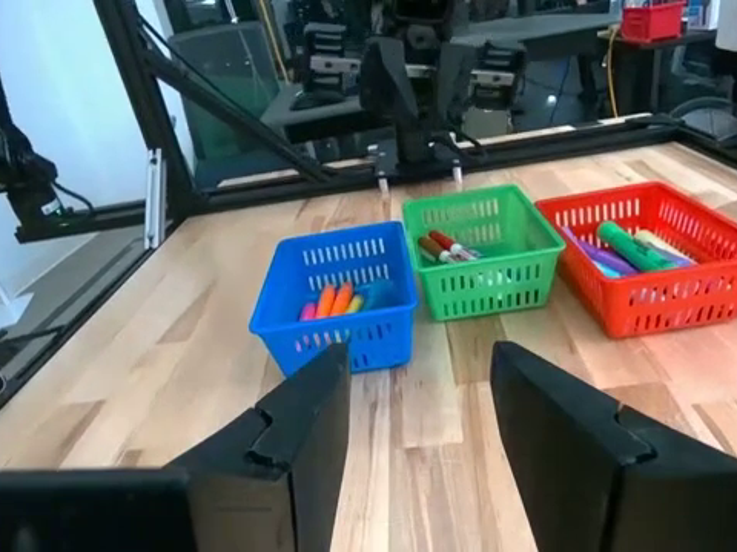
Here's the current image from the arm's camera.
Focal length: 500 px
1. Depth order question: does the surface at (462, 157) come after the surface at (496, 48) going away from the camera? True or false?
true
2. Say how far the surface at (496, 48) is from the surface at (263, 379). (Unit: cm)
32.7 cm
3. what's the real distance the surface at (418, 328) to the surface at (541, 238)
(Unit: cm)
12.1 cm
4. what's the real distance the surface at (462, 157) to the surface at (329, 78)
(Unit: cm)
37.3 cm
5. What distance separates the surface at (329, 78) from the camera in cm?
39.6 cm
